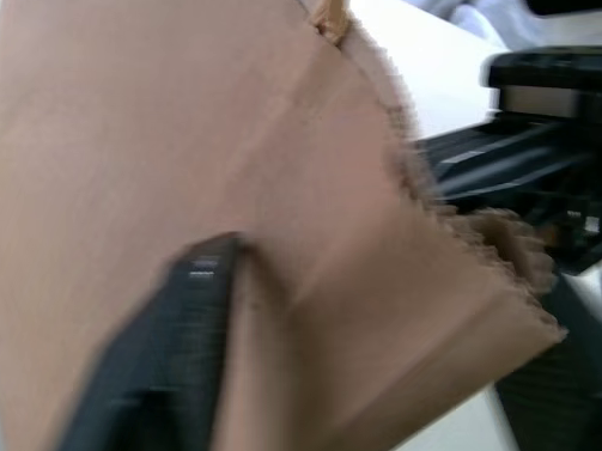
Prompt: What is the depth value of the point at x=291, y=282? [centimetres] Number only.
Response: 8.9

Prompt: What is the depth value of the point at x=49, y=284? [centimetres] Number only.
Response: 13.0

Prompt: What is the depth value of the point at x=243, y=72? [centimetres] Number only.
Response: 9.6

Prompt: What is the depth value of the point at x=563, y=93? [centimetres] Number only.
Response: 11.6

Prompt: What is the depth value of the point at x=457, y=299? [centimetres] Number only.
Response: 6.4

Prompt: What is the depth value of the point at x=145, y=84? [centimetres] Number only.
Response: 11.2

